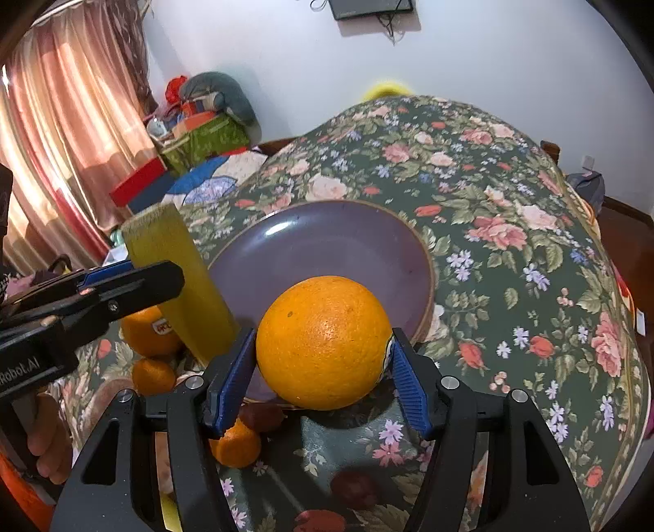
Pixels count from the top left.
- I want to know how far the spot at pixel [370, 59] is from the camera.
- ~951 millimeters
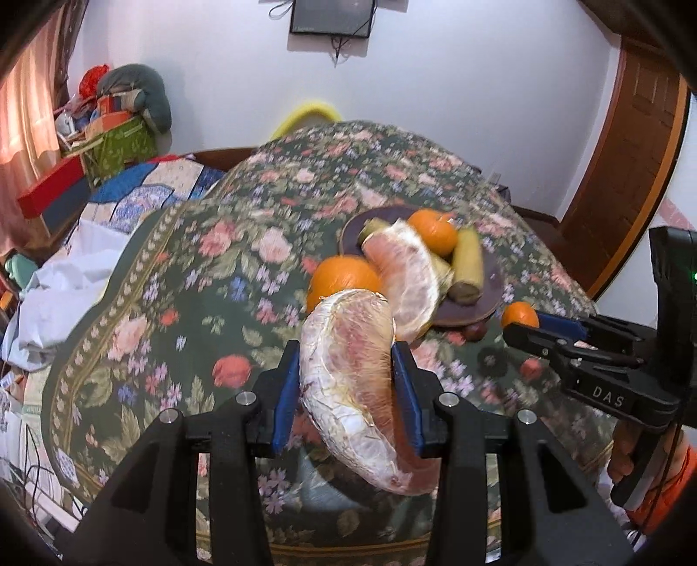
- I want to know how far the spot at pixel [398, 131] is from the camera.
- ~654 millimeters
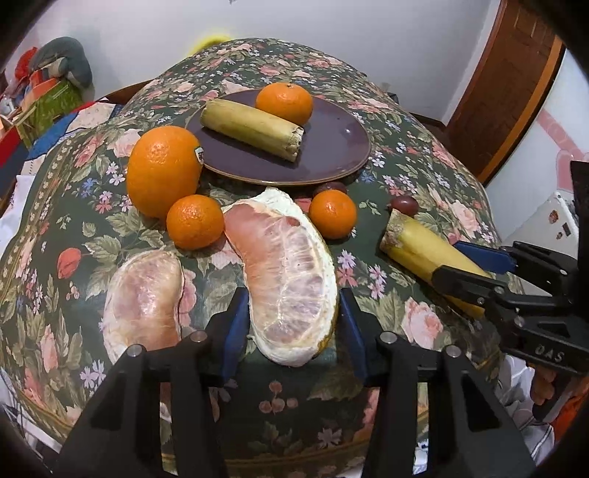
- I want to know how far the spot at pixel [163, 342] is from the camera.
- ~90 millimeters
